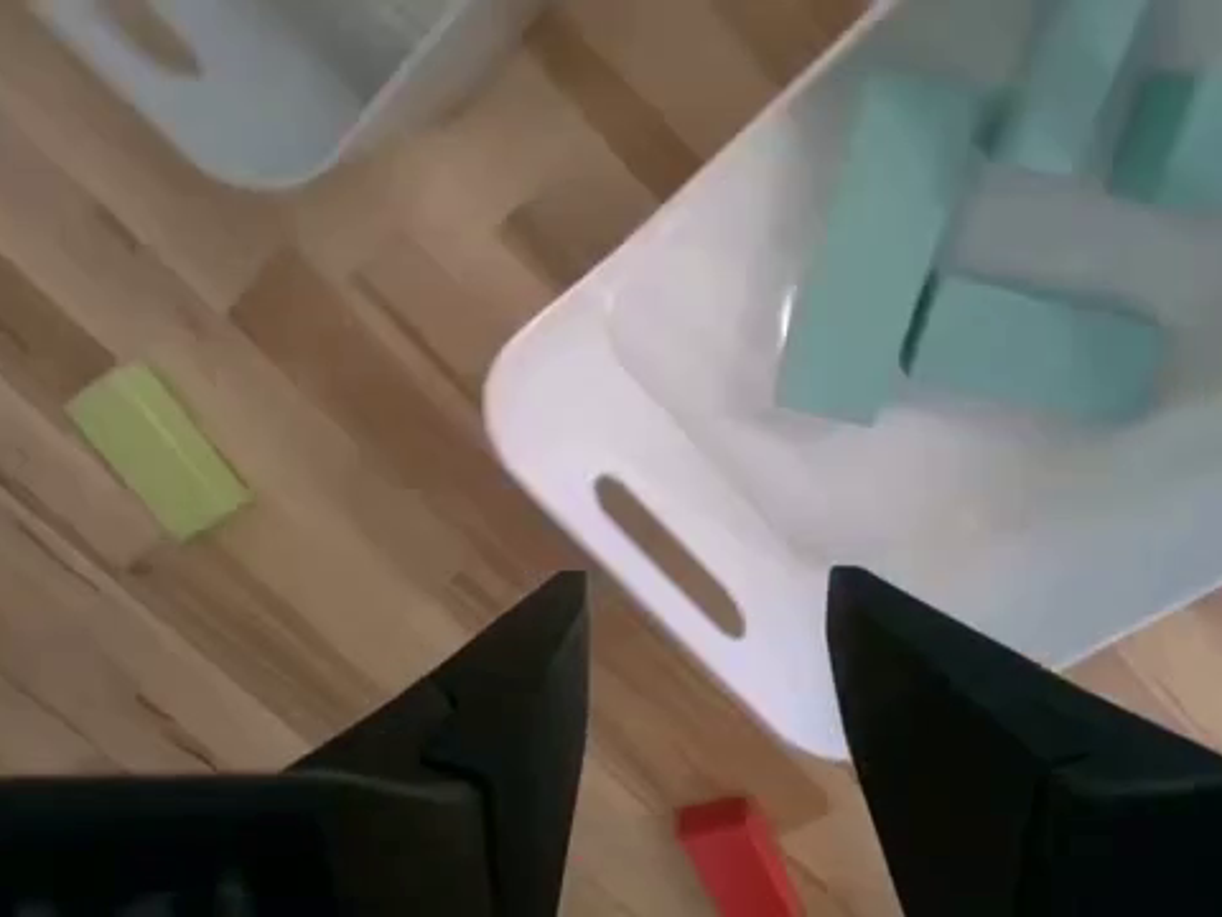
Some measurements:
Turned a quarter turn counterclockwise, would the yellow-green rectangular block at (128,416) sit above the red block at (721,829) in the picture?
no
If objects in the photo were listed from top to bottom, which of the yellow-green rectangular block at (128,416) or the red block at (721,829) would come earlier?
the yellow-green rectangular block
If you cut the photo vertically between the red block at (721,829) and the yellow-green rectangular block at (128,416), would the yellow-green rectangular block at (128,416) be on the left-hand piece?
yes
